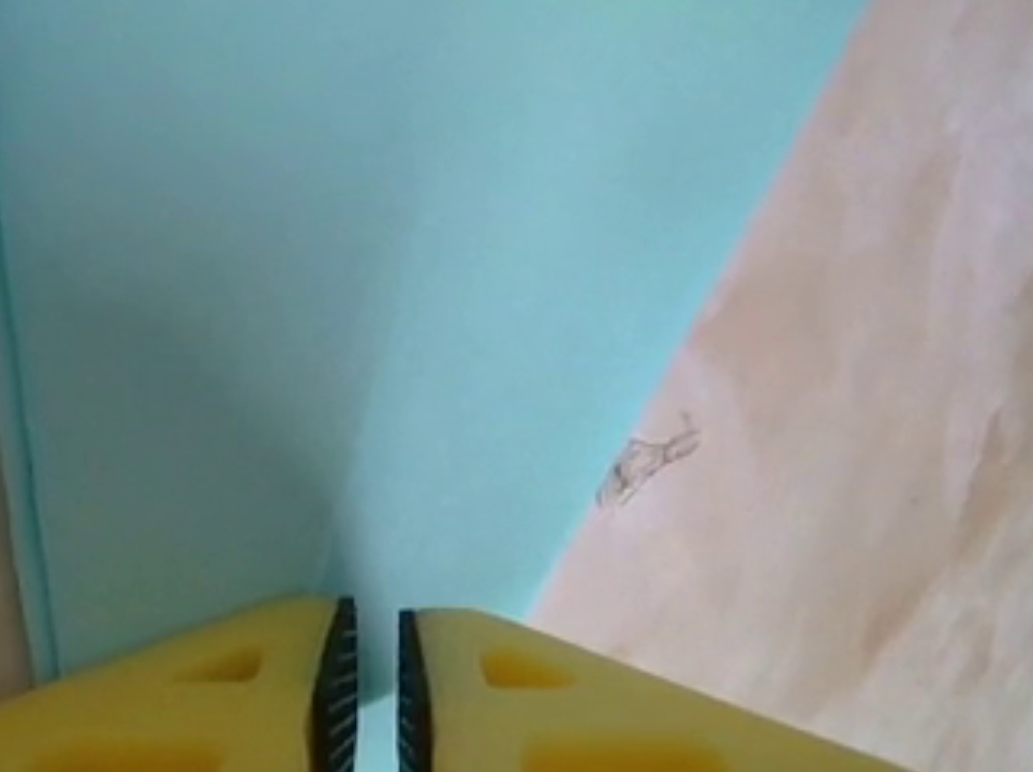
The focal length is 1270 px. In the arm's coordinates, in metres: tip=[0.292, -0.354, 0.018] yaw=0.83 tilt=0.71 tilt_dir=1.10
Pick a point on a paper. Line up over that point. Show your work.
Paper: at (320, 62)
Where the gripper would land: (347, 646)
Offset right in the image ≈ -0.002 m
Offset up in the image ≈ 0.045 m
Image right, in the arm's axes = (cos(yaw), sin(yaw)) = (cos(0.83), sin(0.83)) = (0.675, 0.738)
Image up, in the arm's axes = (-sin(yaw), cos(yaw)) = (-0.738, 0.675)
Move = offset right × image right + offset up × image up = -0.002 × (0.675, 0.738) + 0.045 × (-0.738, 0.675) = (-0.035, 0.029) m
Goal = tip + move = (0.292, -0.354) + (-0.035, 0.029) = (0.257, -0.325) m
Distance to move = √((-0.035)² + 0.029²) = 0.045 m
Lined up before moving (within 0.02 m)? 0.045 ≥ 0.02, so no
